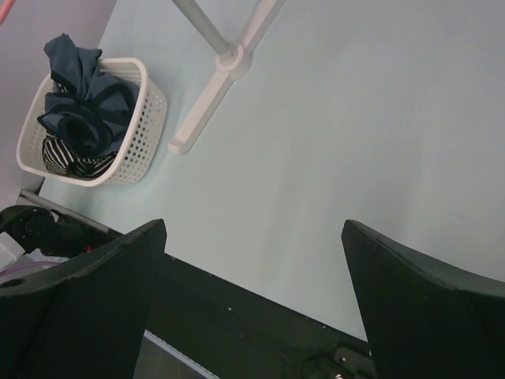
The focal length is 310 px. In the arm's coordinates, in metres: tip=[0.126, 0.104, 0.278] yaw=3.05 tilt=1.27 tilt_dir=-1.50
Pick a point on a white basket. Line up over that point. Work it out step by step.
White basket: pixel (129, 167)
Spot straight below the gripper: (356, 270)
Offset right in the image ≈ -0.344 m
Offset up in the image ≈ 0.179 m
Image right, in the arm's axes = (cos(yaw), sin(yaw)) = (cos(3.05), sin(3.05)) = (-0.996, 0.091)
Image up, in the arm's axes = (-sin(yaw), cos(yaw)) = (-0.091, -0.996)
Move = offset right × image right + offset up × image up = -0.344 × (-0.996, 0.091) + 0.179 × (-0.091, -0.996) = (0.326, -0.210) m
Target = tip + move = (0.126, 0.104) + (0.326, -0.210) = (0.452, -0.106) m
Distance to move = √(0.326² + (-0.210)²) = 0.388 m
Already lined up (within 0.02 m)? 0.388 ≥ 0.02, so no
